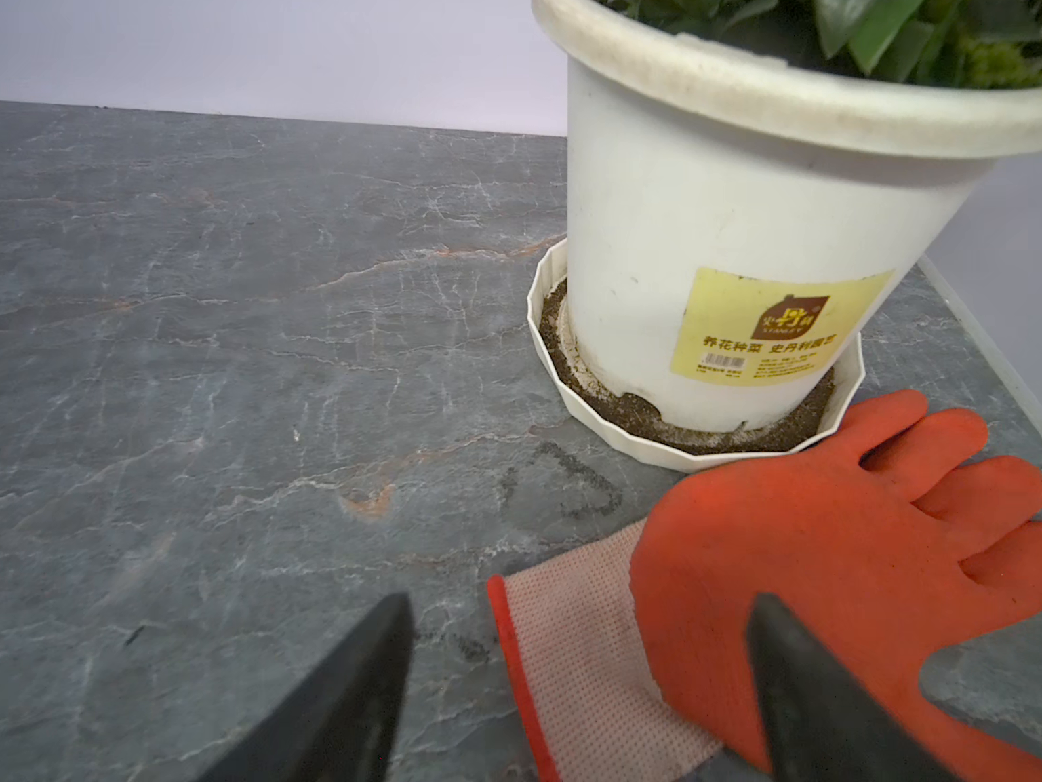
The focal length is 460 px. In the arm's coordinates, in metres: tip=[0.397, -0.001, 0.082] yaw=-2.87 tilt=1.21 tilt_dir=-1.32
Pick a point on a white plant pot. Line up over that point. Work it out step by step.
White plant pot: pixel (732, 237)
Where the gripper would land: (567, 676)
Gap right in the picture: about 0.042 m
Gap up in the picture: about 0.082 m
Picture right, in the arm's axes = (cos(yaw), sin(yaw)) = (cos(-2.87), sin(-2.87)) = (-0.963, -0.268)
Picture up, in the arm's axes = (-sin(yaw), cos(yaw)) = (0.268, -0.963)
Move = gap right * picture right + gap up * picture up = 0.042 * (-0.963, -0.268) + 0.082 * (0.268, -0.963) = (-0.018, -0.090) m
Goal = tip + move = (0.397, -0.001) + (-0.018, -0.090) = (0.379, -0.091) m
Distance to move = sqrt((-0.018)^2 + (-0.090)^2) = 0.092 m
Already lined up (within 0.02 m)? 0.092 >= 0.02, so no
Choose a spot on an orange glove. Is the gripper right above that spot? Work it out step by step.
Orange glove: pixel (837, 518)
Where the gripper would land: (567, 676)
Gap right in the picture: about 0.097 m
Gap up in the picture: about 0.044 m
Picture right, in the arm's axes = (cos(yaw), sin(yaw)) = (cos(-2.87), sin(-2.87)) = (-0.963, -0.268)
Picture up, in the arm's axes = (-sin(yaw), cos(yaw)) = (0.268, -0.963)
Move = gap right * picture right + gap up * picture up = 0.097 * (-0.963, -0.268) + 0.044 * (0.268, -0.963) = (-0.082, -0.068) m
Goal = tip + move = (0.397, -0.001) + (-0.082, -0.068) = (0.315, -0.069) m
Distance to move = sqrt((-0.082)^2 + (-0.068)^2) = 0.107 m
Lined up (within 0.02 m)? 0.107 >= 0.02, so no
